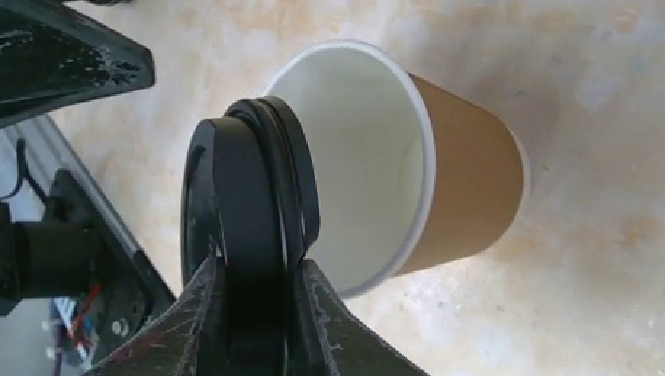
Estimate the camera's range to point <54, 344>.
54.9 cm
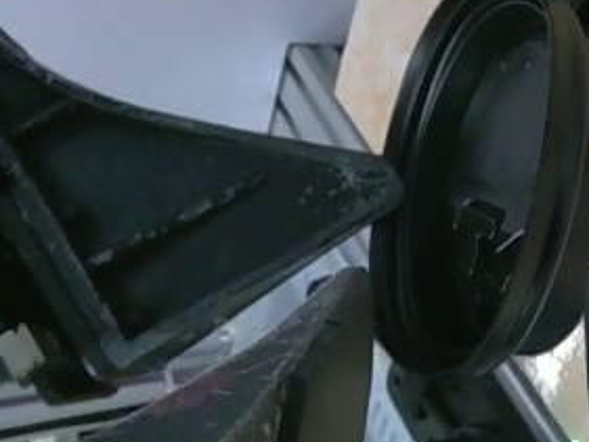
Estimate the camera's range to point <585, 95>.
15.9 cm
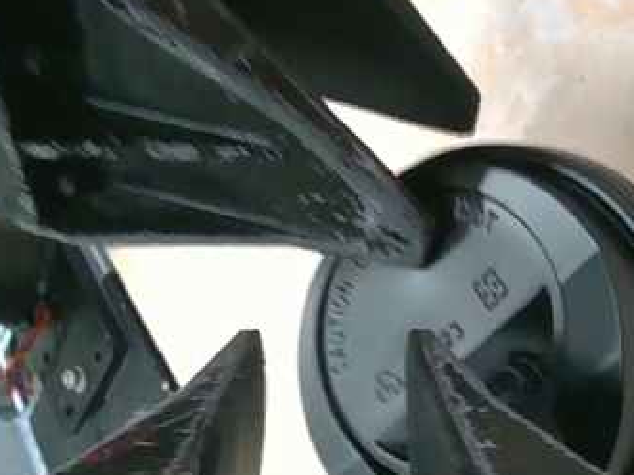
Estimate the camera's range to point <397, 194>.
15.7 cm
